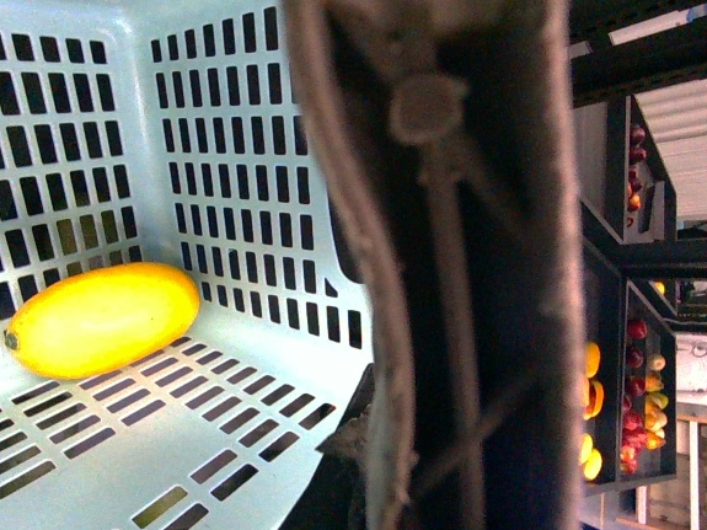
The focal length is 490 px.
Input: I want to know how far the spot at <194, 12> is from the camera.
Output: Around 27.2 centimetres
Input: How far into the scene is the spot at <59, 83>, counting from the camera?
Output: Around 27.1 centimetres
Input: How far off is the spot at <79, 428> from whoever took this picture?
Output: Around 25.4 centimetres
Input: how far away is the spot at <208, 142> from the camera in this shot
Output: Around 29.3 centimetres
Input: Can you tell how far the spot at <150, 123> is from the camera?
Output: Around 30.3 centimetres
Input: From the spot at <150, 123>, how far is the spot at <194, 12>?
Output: Around 7.1 centimetres
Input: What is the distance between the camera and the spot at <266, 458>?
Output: Around 23.3 centimetres
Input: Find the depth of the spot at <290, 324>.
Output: Around 30.4 centimetres
